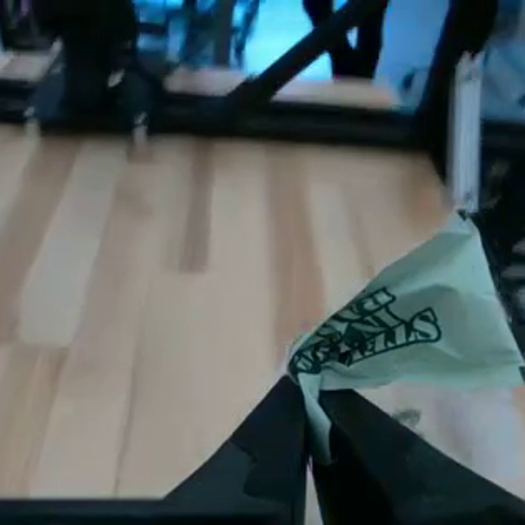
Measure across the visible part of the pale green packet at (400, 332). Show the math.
Actual size ~ 4.0 cm
Opposite edges: (292, 375), (496, 295)
Size in the image = sqrt((496 - 292)**2 + (375 - 295)**2) = 219 px
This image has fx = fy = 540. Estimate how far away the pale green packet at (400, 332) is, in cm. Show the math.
Depth = focal length * actual size / size in the image = 540 * 4.0 / 219 = 9.9 cm
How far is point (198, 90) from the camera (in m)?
0.645
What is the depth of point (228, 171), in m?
0.582
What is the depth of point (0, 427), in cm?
32.5
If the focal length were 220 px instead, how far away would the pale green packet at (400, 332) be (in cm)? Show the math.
Depth = focal length * actual size / size in the image = 220 * 4.0 / 219 = 4.0 cm
